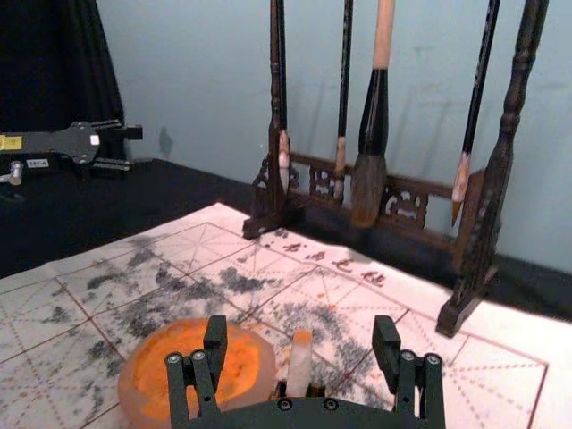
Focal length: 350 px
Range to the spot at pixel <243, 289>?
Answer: That's 34.5 centimeters.
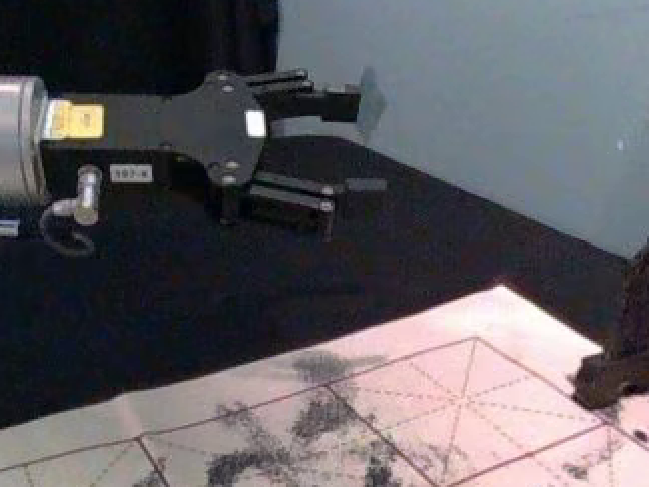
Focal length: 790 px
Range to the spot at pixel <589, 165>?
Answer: That's 56.3 centimeters.
